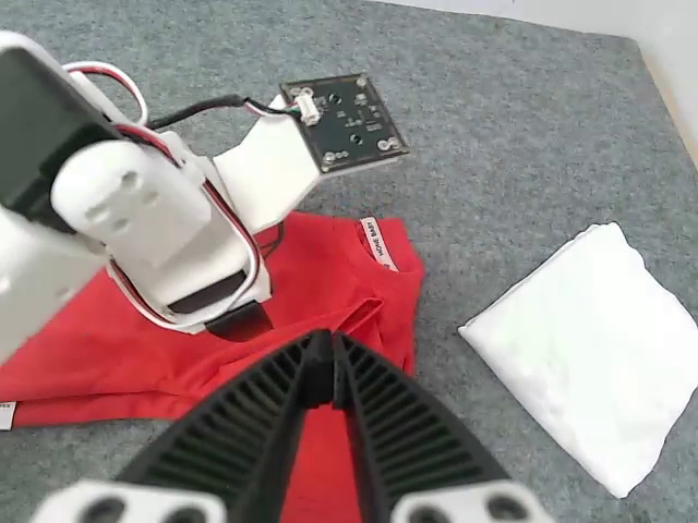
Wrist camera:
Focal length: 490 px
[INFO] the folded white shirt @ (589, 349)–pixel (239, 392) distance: 304 mm
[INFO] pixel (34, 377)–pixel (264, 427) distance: 261 mm
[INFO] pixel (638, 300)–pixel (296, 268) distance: 258 mm
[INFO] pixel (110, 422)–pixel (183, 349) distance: 57 mm
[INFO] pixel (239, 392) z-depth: 104 mm
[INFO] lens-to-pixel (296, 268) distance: 348 mm
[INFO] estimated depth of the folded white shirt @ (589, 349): 343 mm
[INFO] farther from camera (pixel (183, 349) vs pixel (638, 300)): pixel (638, 300)
